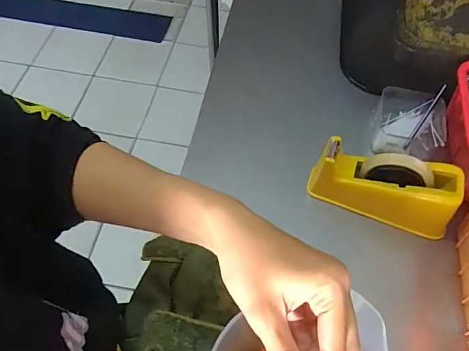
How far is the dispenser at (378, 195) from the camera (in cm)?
55.5
